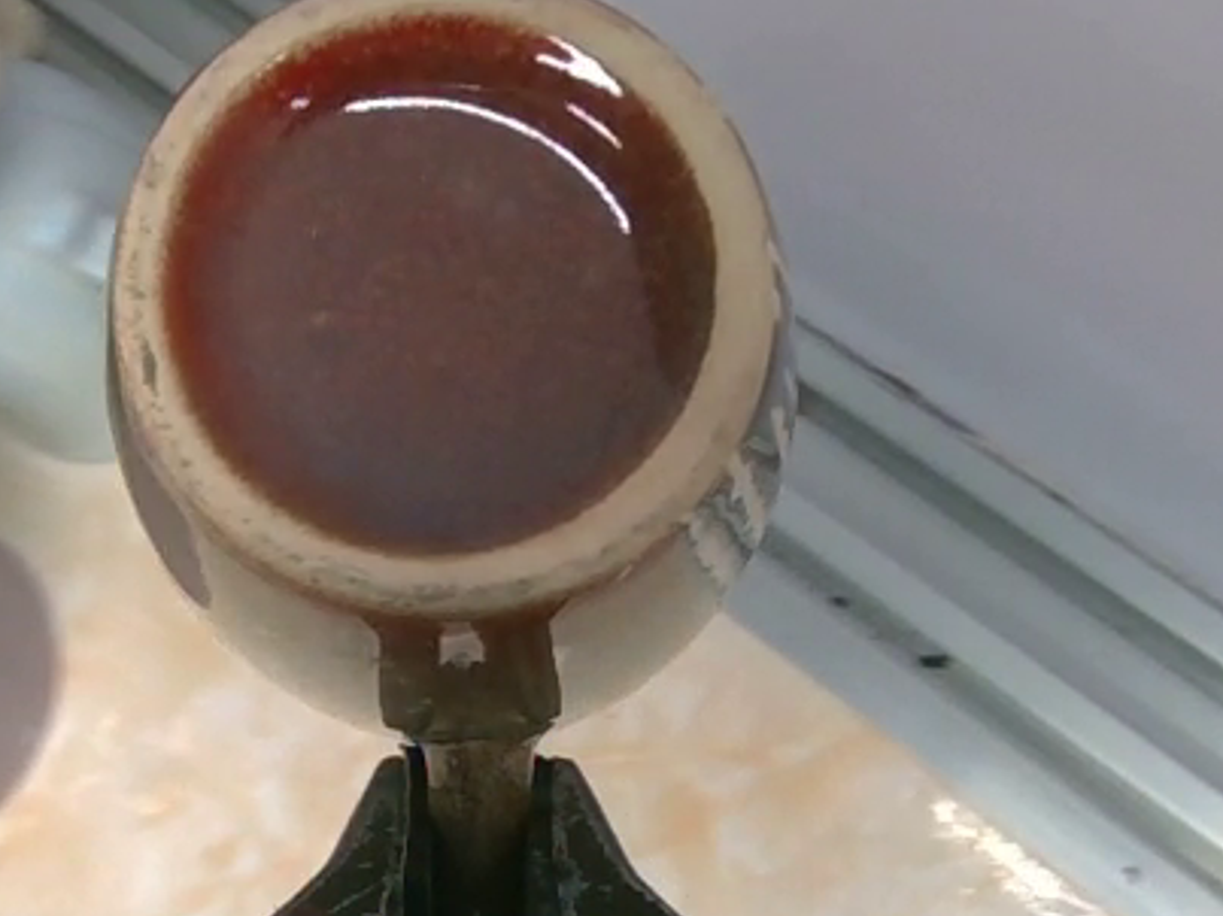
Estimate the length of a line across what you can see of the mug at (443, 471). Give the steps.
Actual size ≈ 5.0 cm
Opposite edges: (212, 620), (777, 258)
Size in pixels = √((777 - 212)² + (620 - 258)²) = 671 px
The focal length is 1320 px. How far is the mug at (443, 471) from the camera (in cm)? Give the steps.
Depth = focal length × actual size / size in pixels = 1320 × 5.0 / 671 = 9.8 cm
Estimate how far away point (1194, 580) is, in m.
0.306
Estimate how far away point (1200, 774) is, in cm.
28.2
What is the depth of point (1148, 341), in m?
0.265
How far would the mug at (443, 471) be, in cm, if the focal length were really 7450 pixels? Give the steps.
Depth = focal length × actual size / size in pixels = 7450 × 5.0 / 671 = 55.5 cm
